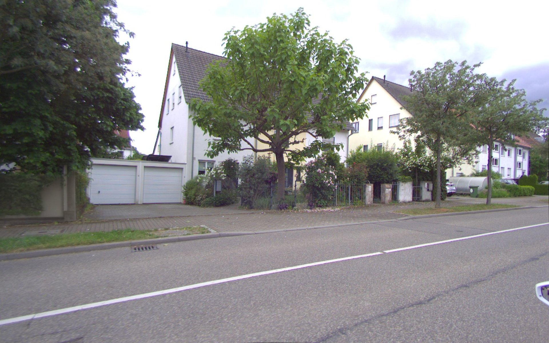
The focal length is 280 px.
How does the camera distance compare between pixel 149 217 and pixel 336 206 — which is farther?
pixel 336 206

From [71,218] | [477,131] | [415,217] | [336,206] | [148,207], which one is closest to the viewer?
[71,218]

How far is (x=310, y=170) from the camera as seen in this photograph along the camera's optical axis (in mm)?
12329

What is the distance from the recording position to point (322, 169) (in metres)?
12.4

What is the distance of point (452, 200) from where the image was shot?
1680 centimetres

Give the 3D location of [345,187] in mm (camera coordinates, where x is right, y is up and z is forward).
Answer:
(3711, -730, 15198)

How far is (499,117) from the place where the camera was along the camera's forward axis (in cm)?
1540

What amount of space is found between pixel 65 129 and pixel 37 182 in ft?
5.45

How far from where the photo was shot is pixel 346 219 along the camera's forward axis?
31.1 ft

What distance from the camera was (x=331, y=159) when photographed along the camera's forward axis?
53.8ft

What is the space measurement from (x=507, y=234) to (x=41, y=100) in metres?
12.7

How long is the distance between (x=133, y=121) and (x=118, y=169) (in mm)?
8059

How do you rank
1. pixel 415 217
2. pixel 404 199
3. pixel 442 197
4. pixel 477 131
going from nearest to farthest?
pixel 415 217
pixel 477 131
pixel 404 199
pixel 442 197

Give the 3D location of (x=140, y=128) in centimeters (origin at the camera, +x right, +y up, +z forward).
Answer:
(-508, 161, 1049)

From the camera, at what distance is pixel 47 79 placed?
670 cm

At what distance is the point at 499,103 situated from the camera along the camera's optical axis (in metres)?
15.4

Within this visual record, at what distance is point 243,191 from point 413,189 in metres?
12.6

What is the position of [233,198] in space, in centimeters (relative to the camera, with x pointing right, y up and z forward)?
(-243, -135, 1589)

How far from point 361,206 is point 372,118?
20321mm

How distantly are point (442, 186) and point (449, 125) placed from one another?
760 centimetres

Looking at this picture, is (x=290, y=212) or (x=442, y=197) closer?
(x=290, y=212)

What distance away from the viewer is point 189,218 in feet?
28.7

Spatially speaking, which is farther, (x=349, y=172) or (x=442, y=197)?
(x=442, y=197)
